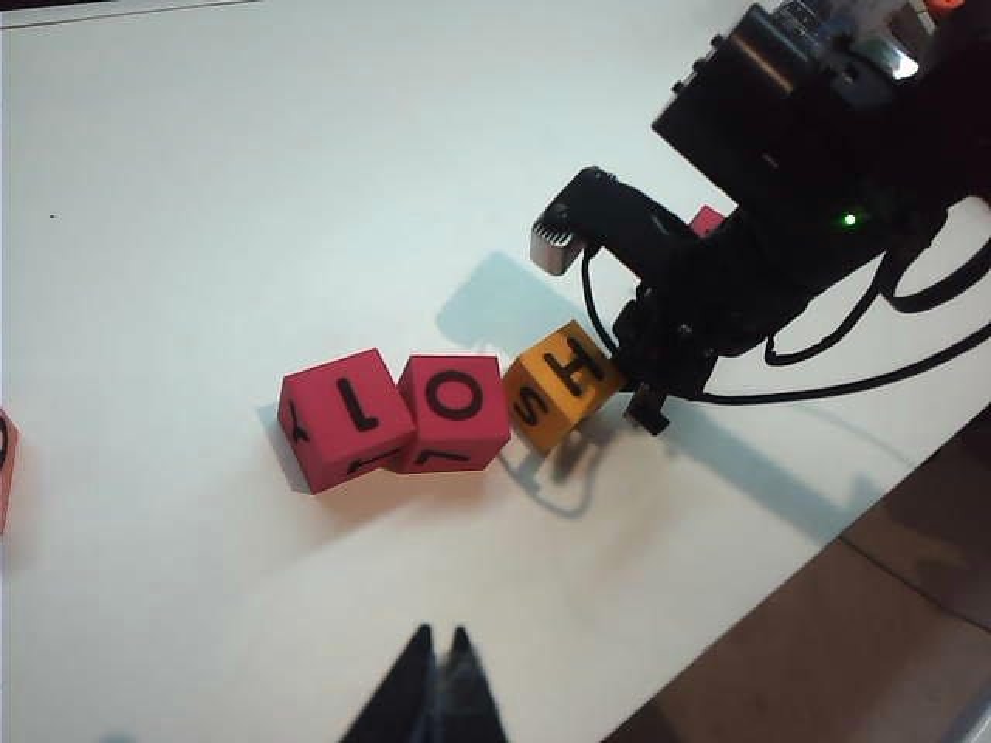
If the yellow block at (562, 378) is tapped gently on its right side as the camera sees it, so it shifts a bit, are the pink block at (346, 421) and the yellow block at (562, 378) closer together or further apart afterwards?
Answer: Closer together
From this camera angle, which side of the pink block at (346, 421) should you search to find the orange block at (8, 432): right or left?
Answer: Left
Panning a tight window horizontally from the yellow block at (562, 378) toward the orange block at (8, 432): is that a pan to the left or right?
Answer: Left
